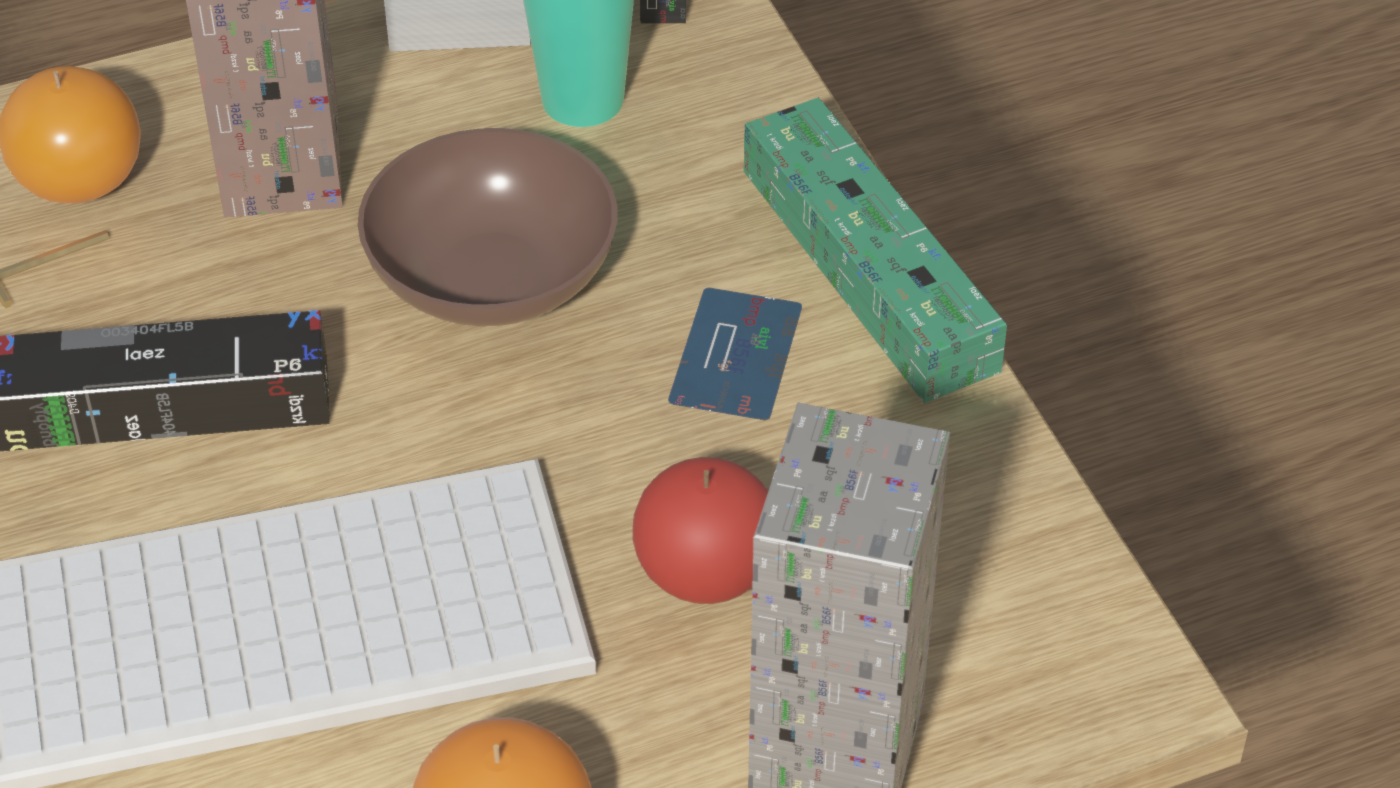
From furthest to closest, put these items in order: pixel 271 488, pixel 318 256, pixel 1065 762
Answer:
pixel 318 256, pixel 271 488, pixel 1065 762

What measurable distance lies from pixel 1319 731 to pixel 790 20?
0.91 meters

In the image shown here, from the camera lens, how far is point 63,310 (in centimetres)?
148.3

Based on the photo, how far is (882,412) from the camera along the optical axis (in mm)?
1434

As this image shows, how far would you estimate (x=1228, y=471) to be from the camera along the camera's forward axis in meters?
2.29

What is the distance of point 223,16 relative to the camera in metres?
1.43

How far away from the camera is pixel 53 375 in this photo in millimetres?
1397

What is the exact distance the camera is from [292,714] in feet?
4.23

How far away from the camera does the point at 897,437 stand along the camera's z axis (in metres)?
1.16

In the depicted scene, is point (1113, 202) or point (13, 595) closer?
point (13, 595)

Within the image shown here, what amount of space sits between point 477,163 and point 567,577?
285mm

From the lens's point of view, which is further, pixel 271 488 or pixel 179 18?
pixel 179 18

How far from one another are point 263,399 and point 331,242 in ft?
0.46

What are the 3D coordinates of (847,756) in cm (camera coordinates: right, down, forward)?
(6.5, 15.9, 122.3)

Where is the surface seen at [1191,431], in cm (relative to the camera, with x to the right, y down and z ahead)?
(40.8, 3.1, 231.6)

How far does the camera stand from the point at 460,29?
5.295ft

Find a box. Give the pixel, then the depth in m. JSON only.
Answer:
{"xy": [874, 250], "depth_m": 1.460}

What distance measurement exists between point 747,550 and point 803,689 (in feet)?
0.42
